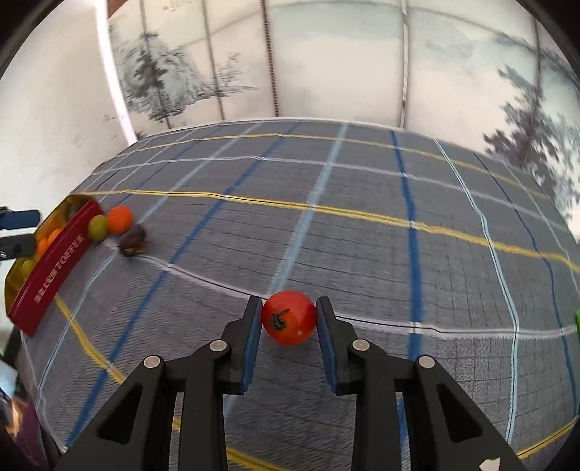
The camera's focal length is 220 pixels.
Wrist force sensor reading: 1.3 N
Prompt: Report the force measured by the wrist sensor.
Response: The wrist force sensor reads 1.3 N.

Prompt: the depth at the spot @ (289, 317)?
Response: Depth: 106 mm.

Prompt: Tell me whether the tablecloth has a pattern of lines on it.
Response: Yes, the tablecloth has a pattern of crossing lines.

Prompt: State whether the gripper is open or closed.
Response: Partly open, around an object

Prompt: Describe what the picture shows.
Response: A black two-fingered gripper is at a round red object above a dark plaid tablecloth, with a red-sided container and a few small round items at the left.

